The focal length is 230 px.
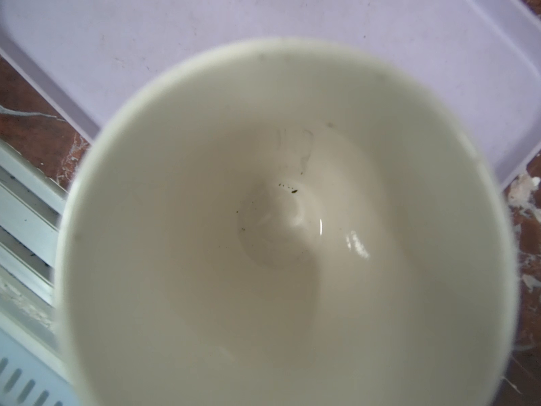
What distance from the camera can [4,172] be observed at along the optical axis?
0.501ft

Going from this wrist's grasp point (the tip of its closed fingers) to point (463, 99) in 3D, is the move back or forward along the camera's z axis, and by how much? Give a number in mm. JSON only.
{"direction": "forward", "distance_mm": 45}

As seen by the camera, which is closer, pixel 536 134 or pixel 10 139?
pixel 536 134

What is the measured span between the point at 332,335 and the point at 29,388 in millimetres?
205

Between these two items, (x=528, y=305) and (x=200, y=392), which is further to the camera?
(x=528, y=305)

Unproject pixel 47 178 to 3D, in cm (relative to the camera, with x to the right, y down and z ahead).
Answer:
(-14.5, -1.5, 15.2)

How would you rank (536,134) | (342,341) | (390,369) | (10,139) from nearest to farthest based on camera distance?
(390,369) → (342,341) → (536,134) → (10,139)

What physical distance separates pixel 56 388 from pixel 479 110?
31.7 centimetres

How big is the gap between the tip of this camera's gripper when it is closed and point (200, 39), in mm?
161

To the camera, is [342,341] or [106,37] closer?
[342,341]

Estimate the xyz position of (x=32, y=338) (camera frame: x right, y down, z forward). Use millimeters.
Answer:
(-155, 83, 152)

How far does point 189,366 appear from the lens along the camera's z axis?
2.47 inches

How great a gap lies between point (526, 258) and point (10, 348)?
0.34 meters

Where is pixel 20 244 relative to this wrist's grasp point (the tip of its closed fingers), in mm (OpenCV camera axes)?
(-166, -26, 60)

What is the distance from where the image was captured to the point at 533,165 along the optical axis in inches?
5.58

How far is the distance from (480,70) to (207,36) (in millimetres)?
169

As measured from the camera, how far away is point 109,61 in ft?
0.48

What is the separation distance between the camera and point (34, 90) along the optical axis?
0.497ft

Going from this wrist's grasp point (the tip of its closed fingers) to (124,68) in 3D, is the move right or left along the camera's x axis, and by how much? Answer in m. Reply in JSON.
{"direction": "left", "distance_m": 0.092}

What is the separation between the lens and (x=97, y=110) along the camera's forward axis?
5.78 inches

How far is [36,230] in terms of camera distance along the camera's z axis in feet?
0.50

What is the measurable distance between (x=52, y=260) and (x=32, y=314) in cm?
3.5

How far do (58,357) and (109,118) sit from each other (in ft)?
0.49

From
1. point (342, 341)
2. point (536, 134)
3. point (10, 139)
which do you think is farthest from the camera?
point (10, 139)

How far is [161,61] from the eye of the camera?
5.71 inches

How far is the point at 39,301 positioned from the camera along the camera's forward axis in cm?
15.2

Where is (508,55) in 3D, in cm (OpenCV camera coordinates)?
(14.4, -8.4, 13.7)
